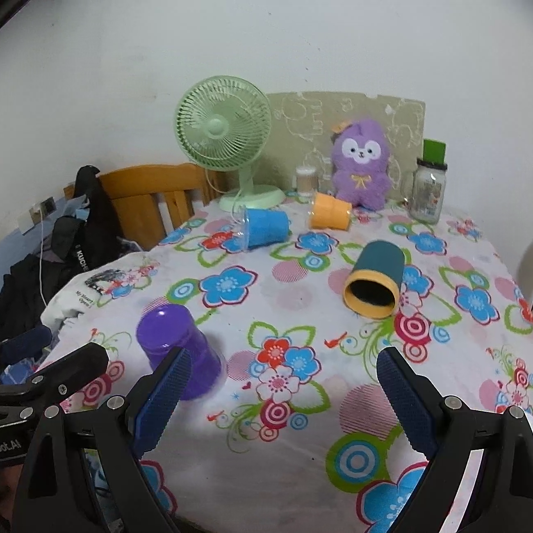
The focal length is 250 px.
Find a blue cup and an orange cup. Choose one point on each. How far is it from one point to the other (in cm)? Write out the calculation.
Blue cup: pixel (261, 226), depth ≈ 40.6 cm
Orange cup: pixel (329, 211), depth ≈ 44.5 cm
Gap across the image ≈ 12.7 cm
Depth gap = 44.5 - 40.6 = 3.9 cm
Distance = √(gap across the image² + depth gap²) = √(12.7² + 3.9²) = 13.3 cm
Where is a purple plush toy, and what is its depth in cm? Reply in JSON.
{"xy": [361, 150], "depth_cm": 50.3}
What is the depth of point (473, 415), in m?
0.06
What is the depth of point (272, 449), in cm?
17.8
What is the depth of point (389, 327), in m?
0.28
